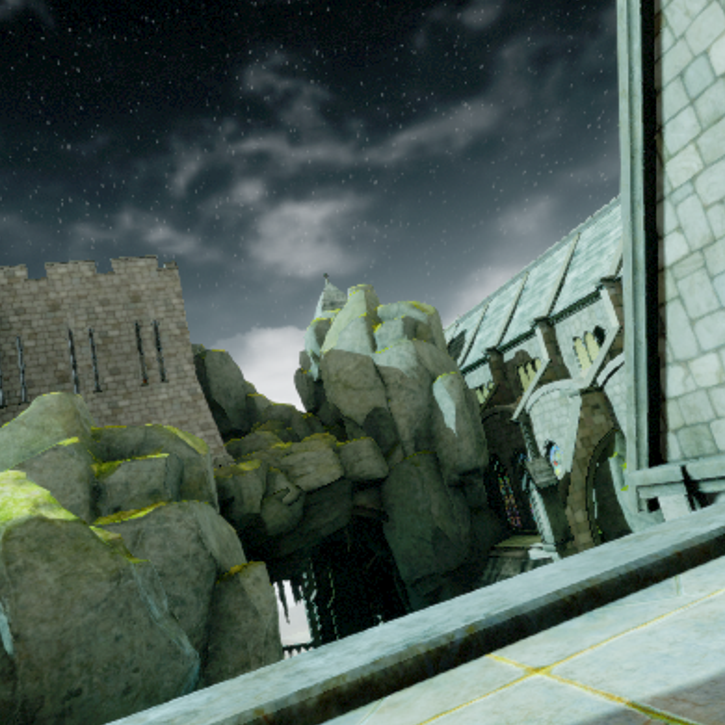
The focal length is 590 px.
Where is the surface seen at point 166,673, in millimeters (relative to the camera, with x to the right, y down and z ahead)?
(-3828, 6145, 12405)

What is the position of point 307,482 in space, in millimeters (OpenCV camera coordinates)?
(-2722, 6173, 31544)

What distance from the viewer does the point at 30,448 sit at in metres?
20.5

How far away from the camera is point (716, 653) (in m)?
1.43

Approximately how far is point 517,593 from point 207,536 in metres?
19.5

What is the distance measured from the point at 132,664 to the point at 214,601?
8.13 meters

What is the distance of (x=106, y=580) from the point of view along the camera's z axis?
11.9 metres

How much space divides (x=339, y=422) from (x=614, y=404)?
16839mm

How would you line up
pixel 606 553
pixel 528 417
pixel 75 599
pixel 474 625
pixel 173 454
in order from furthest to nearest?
pixel 528 417 > pixel 173 454 > pixel 75 599 > pixel 606 553 > pixel 474 625

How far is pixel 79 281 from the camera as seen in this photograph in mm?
32993

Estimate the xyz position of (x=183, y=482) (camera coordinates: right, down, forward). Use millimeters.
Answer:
(-6320, 4240, 22026)

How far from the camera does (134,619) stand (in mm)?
12041

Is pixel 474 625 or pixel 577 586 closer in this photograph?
pixel 474 625

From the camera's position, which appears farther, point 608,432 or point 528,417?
point 528,417

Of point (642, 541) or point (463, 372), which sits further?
point (463, 372)

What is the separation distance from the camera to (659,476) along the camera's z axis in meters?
6.08

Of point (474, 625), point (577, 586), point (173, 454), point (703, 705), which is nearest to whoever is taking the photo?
point (703, 705)

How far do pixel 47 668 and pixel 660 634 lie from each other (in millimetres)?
12037

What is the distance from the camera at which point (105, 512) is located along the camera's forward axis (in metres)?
19.7

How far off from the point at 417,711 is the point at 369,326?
114 ft

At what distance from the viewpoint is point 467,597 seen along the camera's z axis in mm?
2391

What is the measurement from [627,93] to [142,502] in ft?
61.4

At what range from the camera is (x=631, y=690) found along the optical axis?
1366 millimetres
